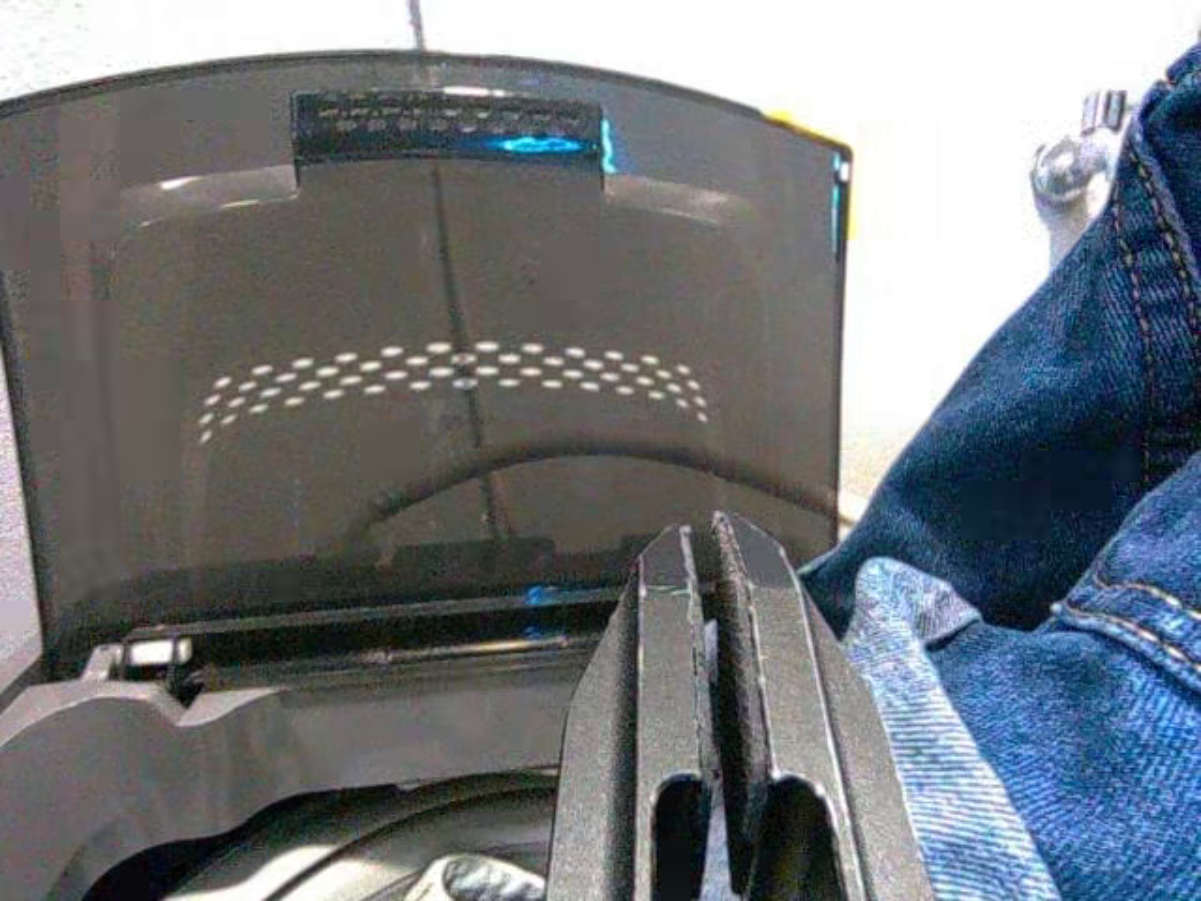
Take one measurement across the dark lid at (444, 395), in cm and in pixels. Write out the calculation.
True size ≈ 28.0 cm
Endpoints: (398, 54), (472, 594)
Size in pixels = √((472 − 398)² + (594 − 54)²) = 545 px
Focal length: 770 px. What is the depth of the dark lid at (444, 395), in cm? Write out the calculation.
Depth = focal length × true size ÷ size in pixels = 770 × 28.0 ÷ 545 = 39.6 cm
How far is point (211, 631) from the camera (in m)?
0.385
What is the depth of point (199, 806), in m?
0.379
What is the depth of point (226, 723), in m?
0.376
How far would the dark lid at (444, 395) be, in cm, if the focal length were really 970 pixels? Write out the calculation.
Depth = focal length × true size ÷ size in pixels = 970 × 28.0 ÷ 545 = 49.8 cm
